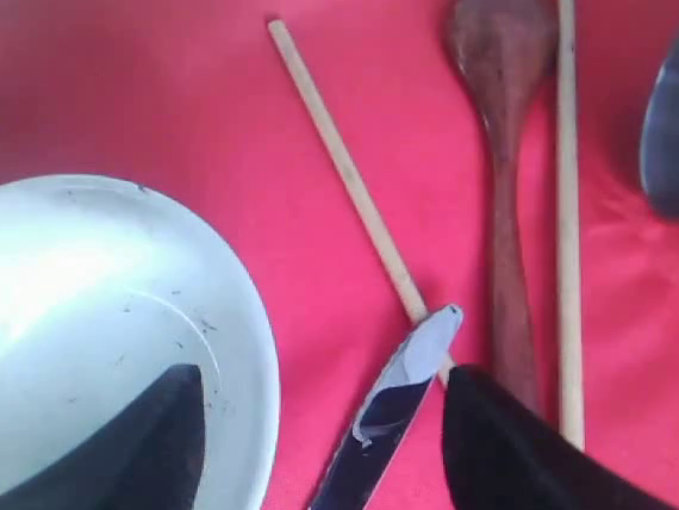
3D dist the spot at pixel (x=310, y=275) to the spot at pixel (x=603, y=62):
5.2 in
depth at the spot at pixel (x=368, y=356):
7.7 in
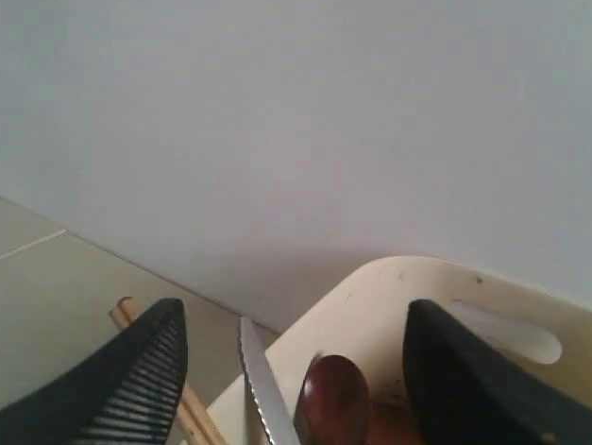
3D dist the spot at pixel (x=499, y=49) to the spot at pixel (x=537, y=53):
0.8 in
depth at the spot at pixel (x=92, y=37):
18.0 in
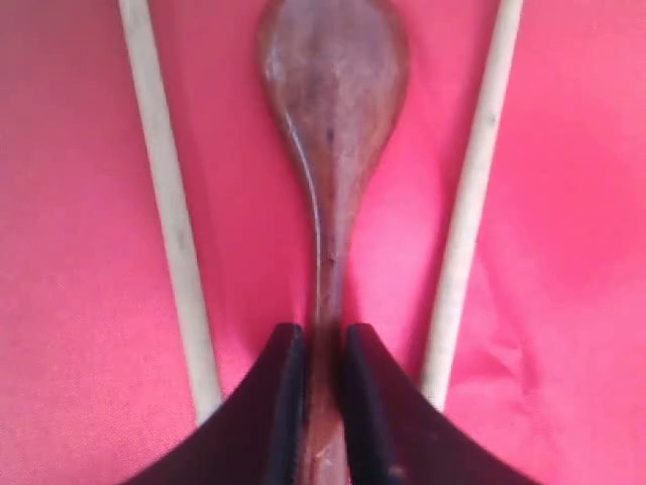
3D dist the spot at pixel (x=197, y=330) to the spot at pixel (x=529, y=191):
3.6 in
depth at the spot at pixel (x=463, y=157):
5.1 in
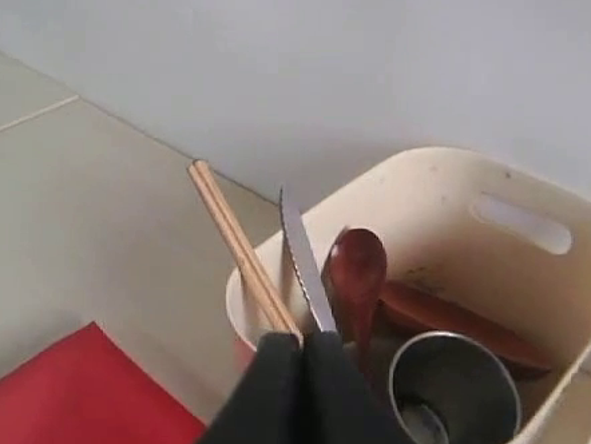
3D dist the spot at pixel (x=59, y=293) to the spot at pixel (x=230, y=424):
20.6 in
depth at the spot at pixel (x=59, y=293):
22.4 in
